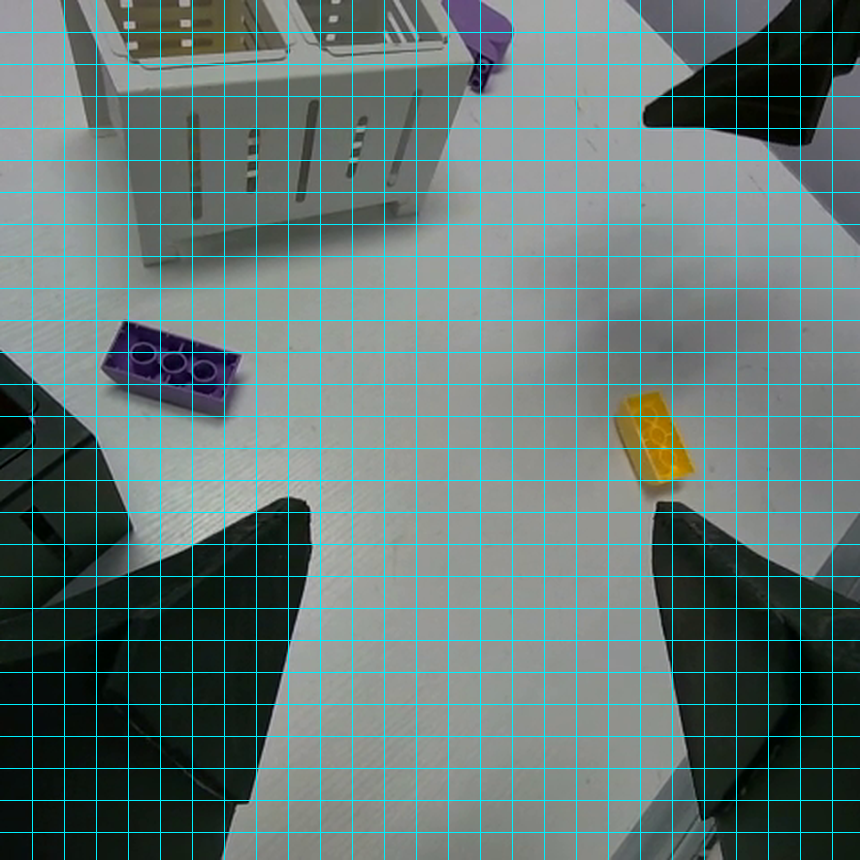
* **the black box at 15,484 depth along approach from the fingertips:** 5.4 cm
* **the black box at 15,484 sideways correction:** 16.1 cm to the left
